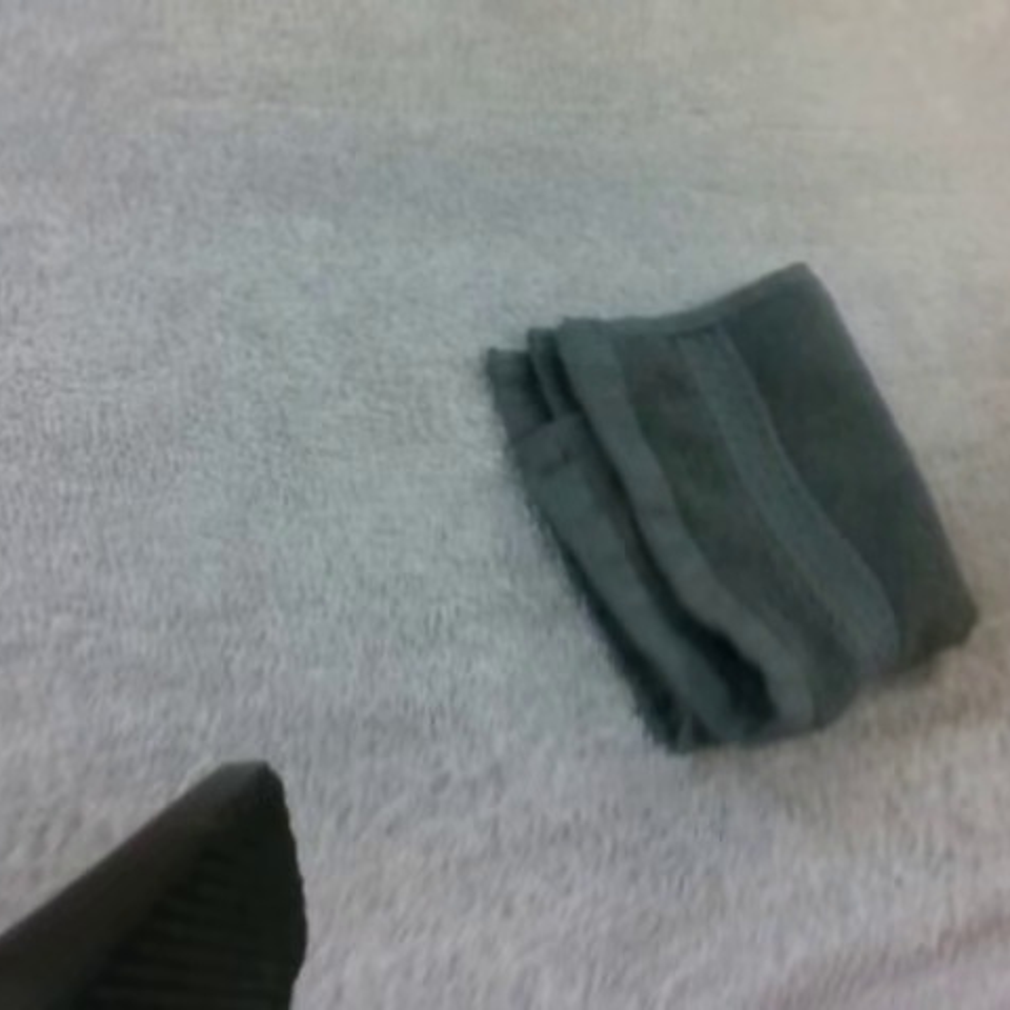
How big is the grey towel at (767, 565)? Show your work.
Physical size ≈ 15.1 cm
Edge pixels: (641, 320), (841, 709)
Apparent size = √((841 − 641)² + (709 − 320)²) = 437 px
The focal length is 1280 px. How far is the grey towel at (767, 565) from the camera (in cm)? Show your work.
Depth = focal length × physical size / apparent size = 1280 × 15.1 / 437 = 44.2 cm
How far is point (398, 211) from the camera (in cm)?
42.4
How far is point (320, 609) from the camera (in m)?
0.35
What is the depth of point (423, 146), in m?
0.44
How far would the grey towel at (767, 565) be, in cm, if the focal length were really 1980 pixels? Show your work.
Depth = focal length × physical size / apparent size = 1980 × 15.1 / 437 = 68.4 cm
